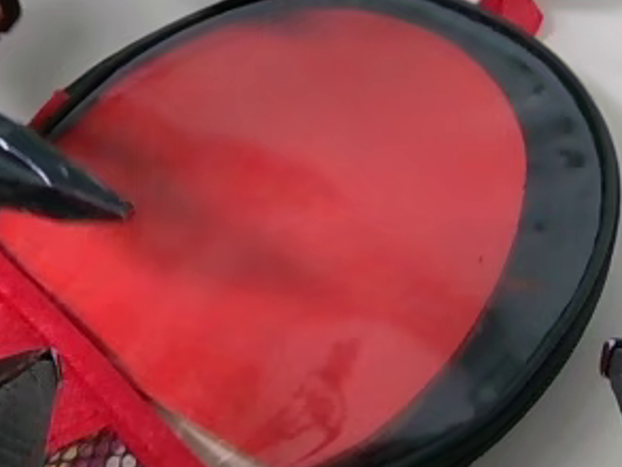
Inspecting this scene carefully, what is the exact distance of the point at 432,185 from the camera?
24.3cm

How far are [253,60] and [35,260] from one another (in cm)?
9.3

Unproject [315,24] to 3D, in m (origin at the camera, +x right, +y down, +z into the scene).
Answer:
(0.001, -0.066, 0.277)

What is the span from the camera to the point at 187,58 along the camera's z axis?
278mm

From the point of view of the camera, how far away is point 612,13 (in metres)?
0.293

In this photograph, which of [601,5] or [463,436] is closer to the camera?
[463,436]

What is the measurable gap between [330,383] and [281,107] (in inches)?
3.61

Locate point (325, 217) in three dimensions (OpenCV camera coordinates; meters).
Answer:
(0.004, -0.004, 0.241)

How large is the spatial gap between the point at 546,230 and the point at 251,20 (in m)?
0.119

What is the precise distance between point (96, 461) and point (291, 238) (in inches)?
3.18

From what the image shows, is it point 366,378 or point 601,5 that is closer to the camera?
point 366,378

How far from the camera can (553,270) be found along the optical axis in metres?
0.223

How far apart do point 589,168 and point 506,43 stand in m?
0.050

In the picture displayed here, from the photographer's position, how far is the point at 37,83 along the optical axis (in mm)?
312

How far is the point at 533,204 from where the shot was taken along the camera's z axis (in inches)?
9.27

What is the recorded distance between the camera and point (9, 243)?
0.251 m

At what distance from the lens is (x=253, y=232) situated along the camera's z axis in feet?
0.790

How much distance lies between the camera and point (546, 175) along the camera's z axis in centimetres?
23.9

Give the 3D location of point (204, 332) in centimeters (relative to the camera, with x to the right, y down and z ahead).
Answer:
(-2.9, 2.7, 22.6)

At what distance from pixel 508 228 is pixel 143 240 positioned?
102 mm
